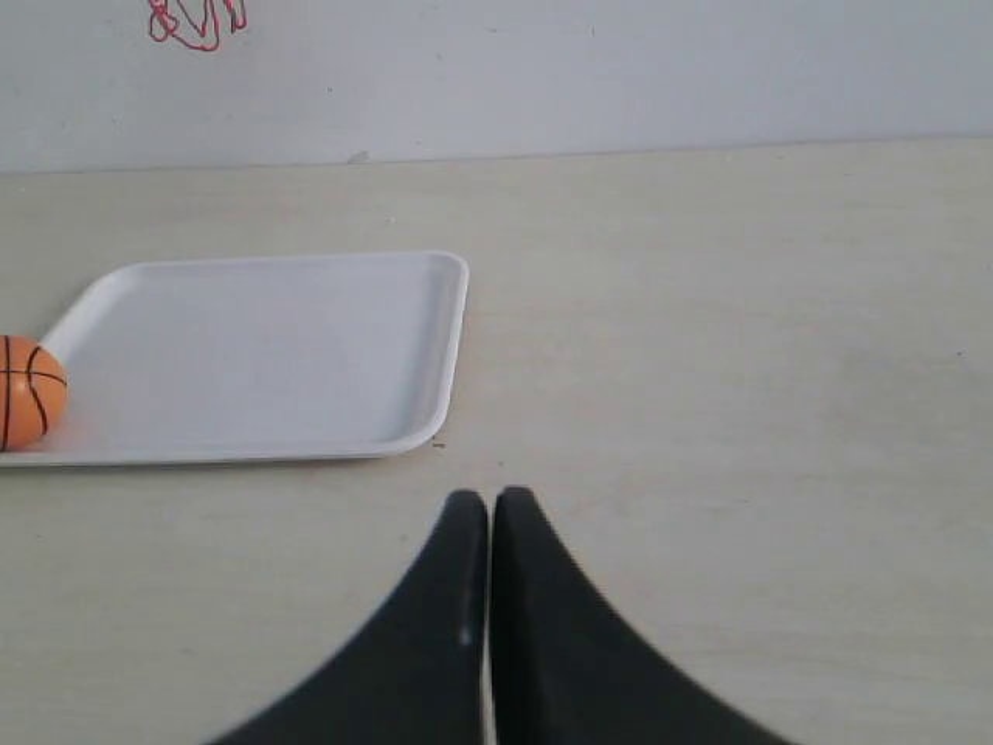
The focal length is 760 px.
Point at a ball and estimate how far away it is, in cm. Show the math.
Pixel: (27, 390)
Edge pixels: (34, 340), (34, 444)
Size in pixels = 444 - 340 = 104 px
Physical size ~ 5.4 cm
Distance = focal length * physical size / size in pixels = 760 * 5.4 / 104 = 39.5 cm
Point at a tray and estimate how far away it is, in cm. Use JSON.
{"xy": [262, 357], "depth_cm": 45.9}
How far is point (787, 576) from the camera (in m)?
0.304
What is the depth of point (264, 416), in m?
0.415
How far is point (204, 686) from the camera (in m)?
0.292
